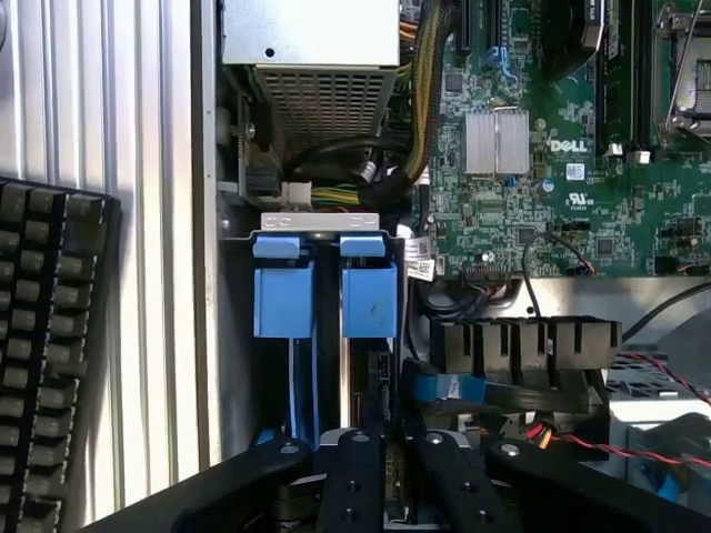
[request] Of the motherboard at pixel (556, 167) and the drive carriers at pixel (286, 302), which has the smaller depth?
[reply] The drive carriers
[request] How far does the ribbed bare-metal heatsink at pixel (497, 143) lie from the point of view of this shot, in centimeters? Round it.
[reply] Approx. 30 centimetres
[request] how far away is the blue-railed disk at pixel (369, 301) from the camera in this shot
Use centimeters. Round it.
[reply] Approx. 17 centimetres
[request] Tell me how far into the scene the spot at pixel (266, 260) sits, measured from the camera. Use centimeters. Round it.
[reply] Approx. 17 centimetres
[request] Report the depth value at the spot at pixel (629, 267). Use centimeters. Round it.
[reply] Approx. 31 centimetres
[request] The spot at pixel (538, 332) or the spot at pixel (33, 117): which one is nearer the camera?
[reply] The spot at pixel (538, 332)
